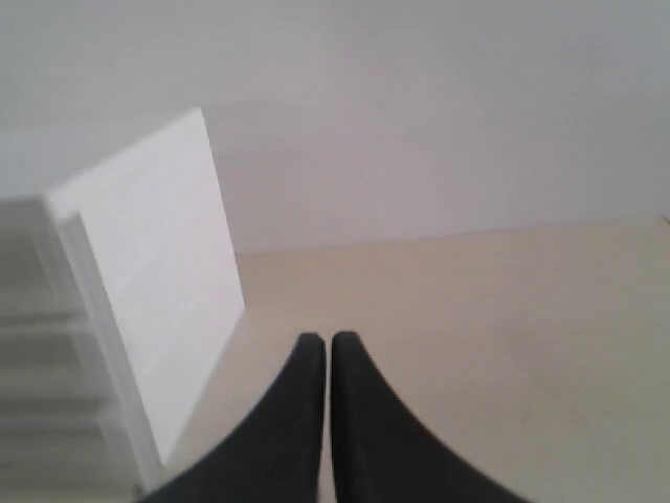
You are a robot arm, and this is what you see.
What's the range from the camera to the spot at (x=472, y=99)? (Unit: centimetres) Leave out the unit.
63
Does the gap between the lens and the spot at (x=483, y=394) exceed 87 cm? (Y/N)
N.
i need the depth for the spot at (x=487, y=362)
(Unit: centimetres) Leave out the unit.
46
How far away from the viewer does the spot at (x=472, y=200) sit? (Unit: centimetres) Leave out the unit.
69
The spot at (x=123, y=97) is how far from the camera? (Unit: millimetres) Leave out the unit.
635
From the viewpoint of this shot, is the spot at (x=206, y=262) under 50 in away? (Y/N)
Y.
